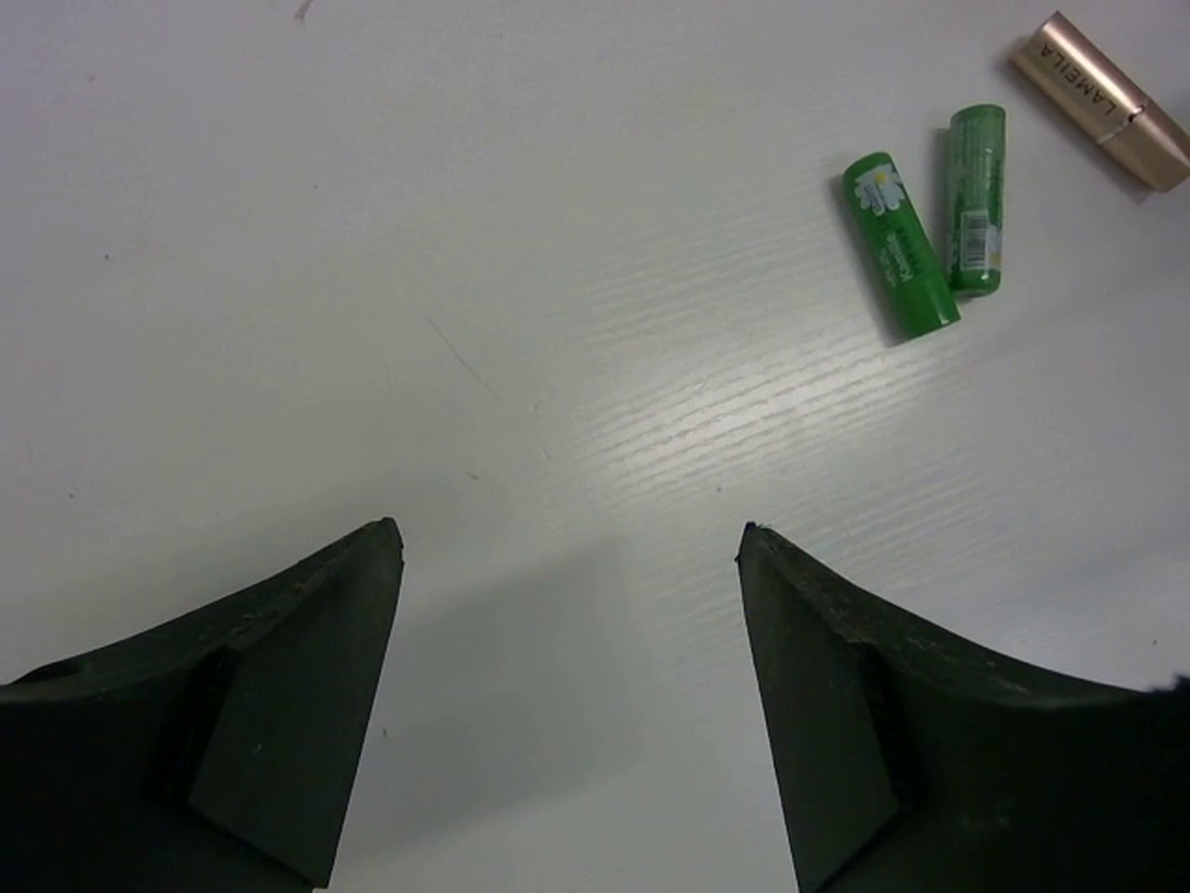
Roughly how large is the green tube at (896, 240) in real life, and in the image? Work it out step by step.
Actual size ≈ 6.7 cm
Endpoints: (862, 158), (934, 329)
Size in pixels = √((934 − 862)² + (329 − 158)²) = 186 px
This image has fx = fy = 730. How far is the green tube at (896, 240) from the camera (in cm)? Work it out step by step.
Distance from the camera = focal length × actual size ÷ size in pixels = 730 × 6.7 ÷ 186 = 26.3 cm
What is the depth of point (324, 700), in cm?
11.0
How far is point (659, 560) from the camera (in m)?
0.26
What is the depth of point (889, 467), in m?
0.27
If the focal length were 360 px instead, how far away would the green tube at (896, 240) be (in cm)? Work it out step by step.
Distance from the camera = focal length × actual size ÷ size in pixels = 360 × 6.7 ÷ 186 = 13.0 cm
